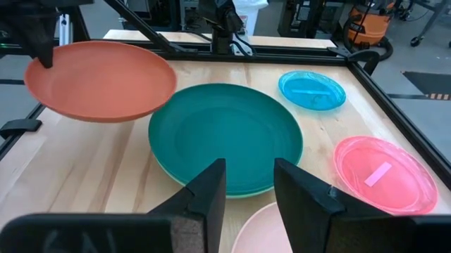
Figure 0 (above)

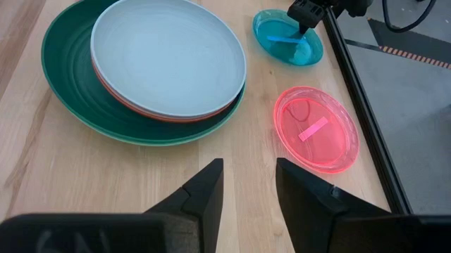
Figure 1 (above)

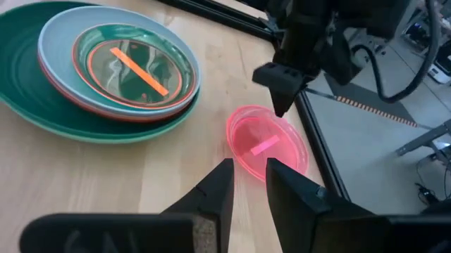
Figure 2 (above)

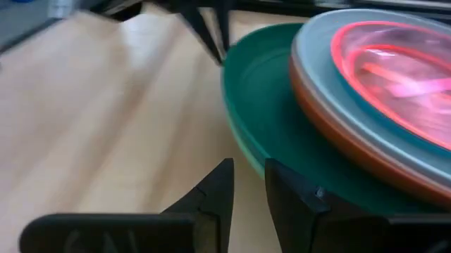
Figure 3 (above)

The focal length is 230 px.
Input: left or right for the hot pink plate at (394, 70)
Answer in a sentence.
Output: Relative to my fingers, the hot pink plate at (394, 70) is on my right.
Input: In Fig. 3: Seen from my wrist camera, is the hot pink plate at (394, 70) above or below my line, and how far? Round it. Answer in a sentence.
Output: In gripper coordinates, the vertical delta from the gripper's pointing axis to the hot pink plate at (394, 70) is 0.04 m up.
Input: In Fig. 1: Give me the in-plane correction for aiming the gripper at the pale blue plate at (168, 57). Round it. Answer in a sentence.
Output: The alignment correction needed for the pale blue plate at (168, 57) in the end effector's frame is 0.09 m left and 0.04 m up.
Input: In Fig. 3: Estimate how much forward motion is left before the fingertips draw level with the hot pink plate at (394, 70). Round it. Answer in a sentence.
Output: In the gripper's forward direction, the gap from the tips to the hot pink plate at (394, 70) measures 0.08 m.
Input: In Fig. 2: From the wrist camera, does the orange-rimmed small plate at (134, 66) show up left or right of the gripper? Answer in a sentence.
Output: Aligning the TCP with the orange-rimmed small plate at (134, 66) requires a shift to the left.
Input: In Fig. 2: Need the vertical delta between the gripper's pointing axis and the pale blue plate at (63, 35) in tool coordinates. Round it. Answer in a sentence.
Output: In the gripper's frame, the pale blue plate at (63, 35) sits relative to its pointing line, up or down, at 0.07 m up.
